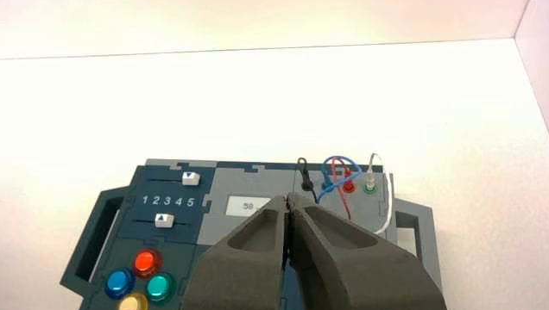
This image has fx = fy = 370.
Prompt: I want the one farther from the camera, the point at column 487, row 42 or the top slider at column 190, row 178.
Response: The point at column 487, row 42.

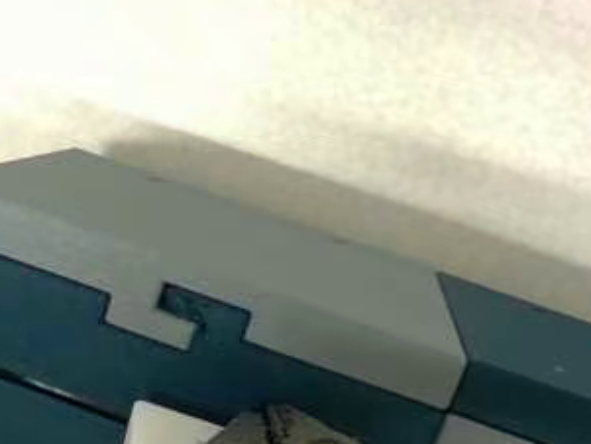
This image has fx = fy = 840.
Prompt: I want the one farther from the camera, the point at column 370, row 144 or the point at column 250, row 279.
Response: The point at column 370, row 144.

